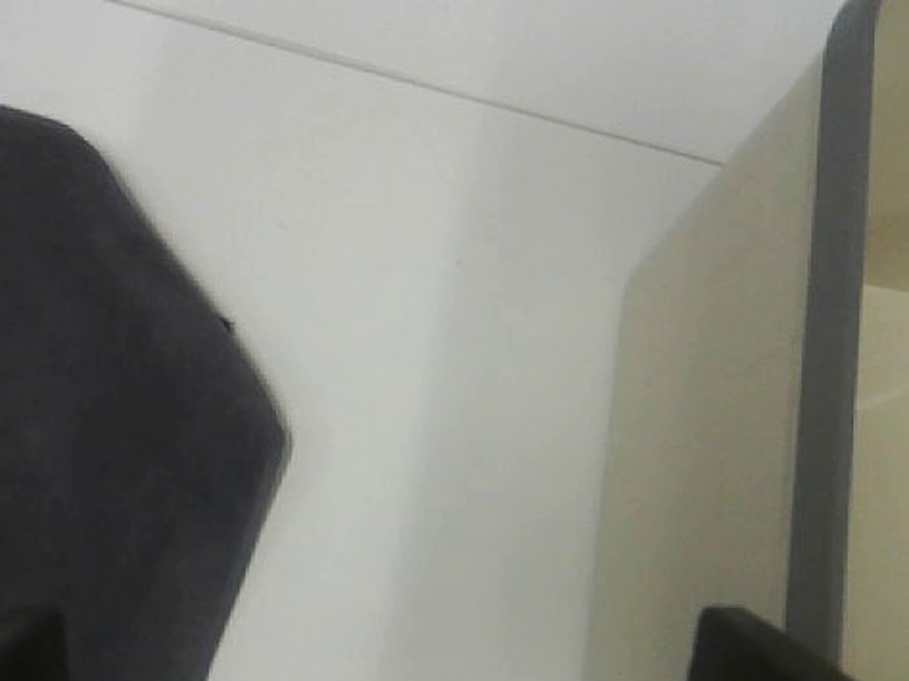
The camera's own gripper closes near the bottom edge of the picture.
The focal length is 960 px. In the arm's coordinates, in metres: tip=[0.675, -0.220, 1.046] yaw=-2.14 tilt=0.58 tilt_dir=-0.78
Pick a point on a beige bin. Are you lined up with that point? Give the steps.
Beige bin: pixel (722, 538)
Spot straight below the gripper: (268, 636)
Error right in the picture ~ 0.130 m
Error up in the picture ~ 0.031 m
Picture right, in the arm's axes = (cos(yaw), sin(yaw)) = (cos(-2.14), sin(-2.14)) = (-0.539, -0.842)
Picture up, in the arm's axes = (-sin(yaw), cos(yaw)) = (0.842, -0.539)
Move = error right * picture right + error up * picture up = 0.130 * (-0.539, -0.842) + 0.031 * (0.842, -0.539) = (-0.044, -0.126) m
New position = tip + move = (0.675, -0.220) + (-0.044, -0.126) = (0.631, -0.346) m
Length of the move = sqrt((-0.044)**2 + (-0.126)**2) = 0.133 m
Lined up (within 0.02 m)? 0.133 >= 0.02, so no
